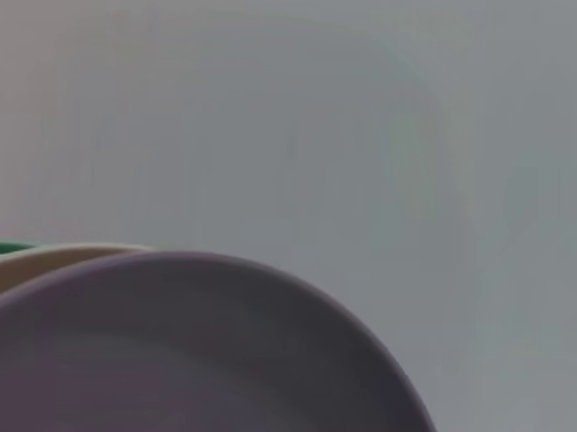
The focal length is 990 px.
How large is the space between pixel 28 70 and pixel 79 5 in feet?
0.118

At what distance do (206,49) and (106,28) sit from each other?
45 millimetres

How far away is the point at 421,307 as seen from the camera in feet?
1.630

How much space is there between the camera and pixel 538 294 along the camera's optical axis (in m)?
0.522

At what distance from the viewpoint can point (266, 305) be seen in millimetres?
261

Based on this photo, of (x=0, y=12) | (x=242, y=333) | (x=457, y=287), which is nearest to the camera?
(x=242, y=333)

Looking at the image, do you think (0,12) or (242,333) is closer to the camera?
(242,333)

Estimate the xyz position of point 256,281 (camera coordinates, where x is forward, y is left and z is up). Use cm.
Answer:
(25.5, 0.8, -1.7)

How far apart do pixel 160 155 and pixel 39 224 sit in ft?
0.195

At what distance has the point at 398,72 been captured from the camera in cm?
49.1

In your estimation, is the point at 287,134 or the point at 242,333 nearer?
the point at 242,333

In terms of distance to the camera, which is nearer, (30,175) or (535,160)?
(30,175)

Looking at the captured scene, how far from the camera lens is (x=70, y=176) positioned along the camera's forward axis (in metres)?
0.434

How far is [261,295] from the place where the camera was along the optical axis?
258 millimetres

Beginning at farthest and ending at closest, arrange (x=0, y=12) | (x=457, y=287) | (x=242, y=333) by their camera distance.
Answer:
(x=457, y=287), (x=0, y=12), (x=242, y=333)

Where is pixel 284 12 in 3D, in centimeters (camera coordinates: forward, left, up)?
(46.9, 0.2, 9.7)

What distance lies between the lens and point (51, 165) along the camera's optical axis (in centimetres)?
43.0

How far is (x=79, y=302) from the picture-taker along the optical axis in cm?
23.0

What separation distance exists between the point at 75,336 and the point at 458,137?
1.010 feet

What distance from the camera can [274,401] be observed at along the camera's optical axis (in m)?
0.275

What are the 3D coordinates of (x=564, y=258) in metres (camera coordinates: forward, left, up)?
(0.527, -0.149, -0.023)

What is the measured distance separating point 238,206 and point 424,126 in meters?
0.106
